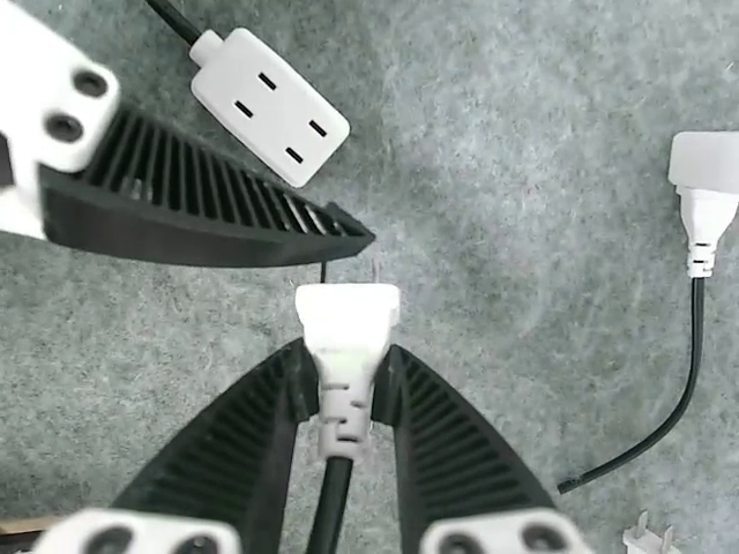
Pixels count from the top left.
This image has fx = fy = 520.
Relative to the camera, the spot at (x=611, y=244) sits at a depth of 0.223 m.
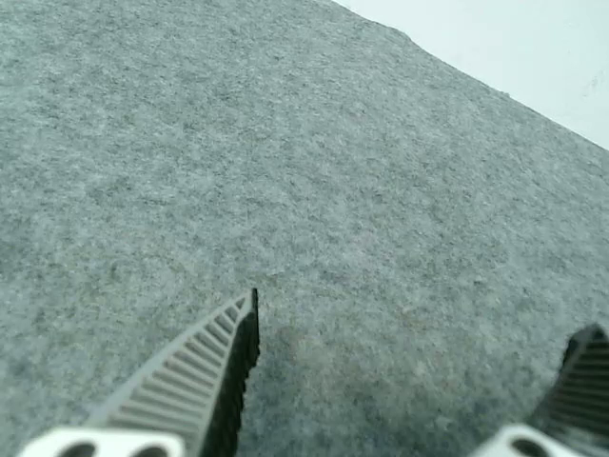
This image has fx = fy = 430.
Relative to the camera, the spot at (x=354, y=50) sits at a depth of 0.334 m.
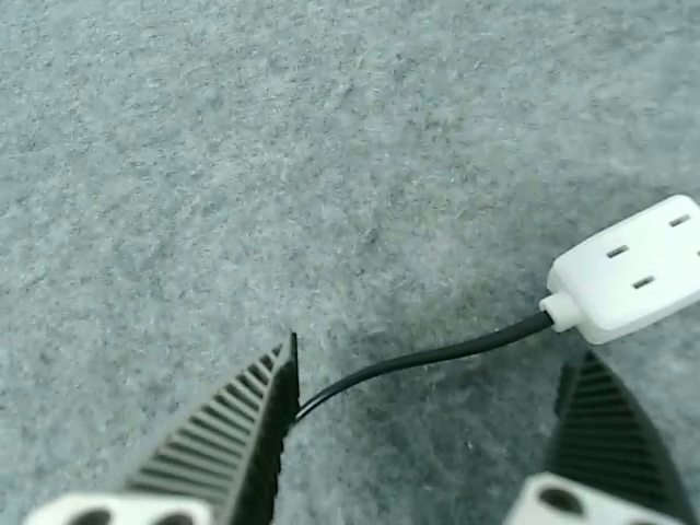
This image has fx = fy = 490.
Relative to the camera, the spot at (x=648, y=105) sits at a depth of 0.197 m.
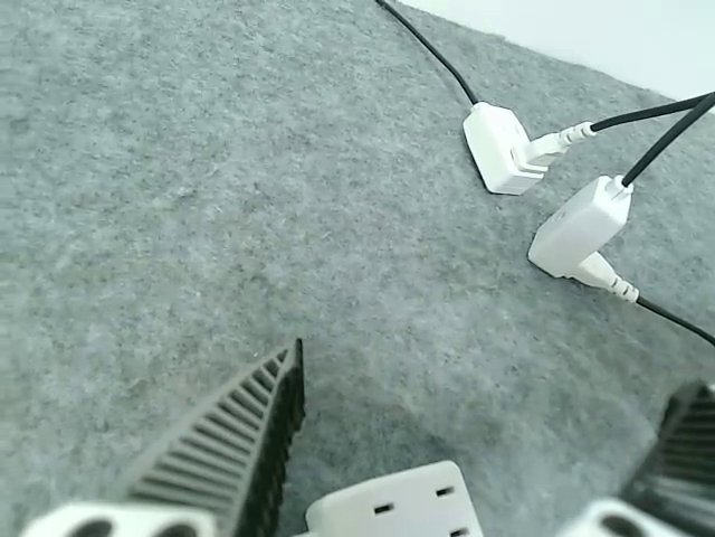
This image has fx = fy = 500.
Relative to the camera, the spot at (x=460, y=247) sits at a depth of 0.253 m.
